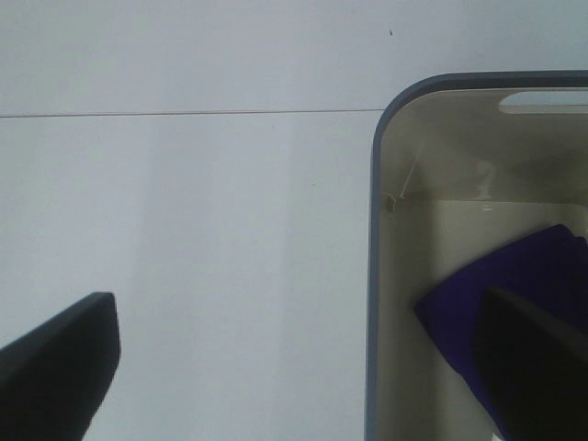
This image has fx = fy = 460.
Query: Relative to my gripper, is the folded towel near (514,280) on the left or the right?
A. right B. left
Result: A.
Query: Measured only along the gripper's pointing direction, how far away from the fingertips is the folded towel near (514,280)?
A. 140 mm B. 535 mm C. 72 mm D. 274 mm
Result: D.
